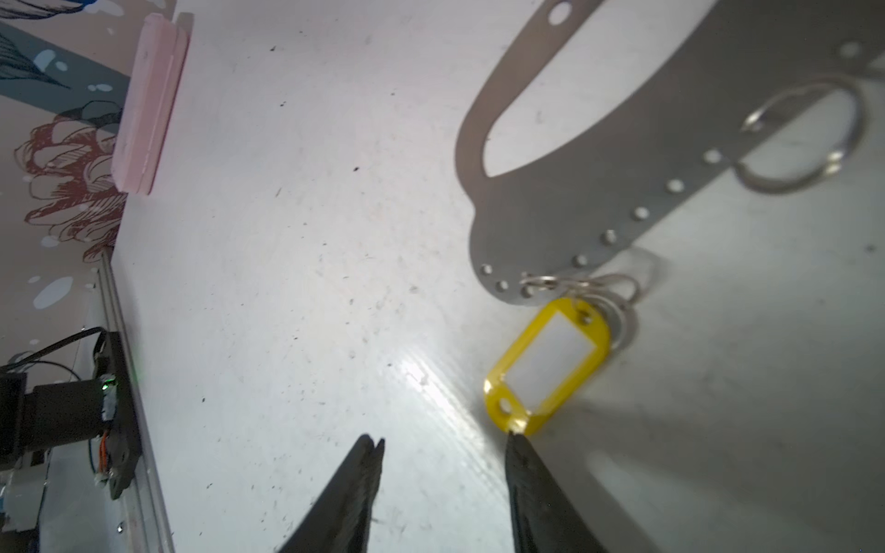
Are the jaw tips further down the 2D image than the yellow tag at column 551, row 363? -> yes
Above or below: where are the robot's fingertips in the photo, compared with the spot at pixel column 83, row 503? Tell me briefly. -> The robot's fingertips appear above the spot at pixel column 83, row 503 in the photo.
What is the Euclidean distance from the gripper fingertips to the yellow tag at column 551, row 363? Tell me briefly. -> roughly 43 mm
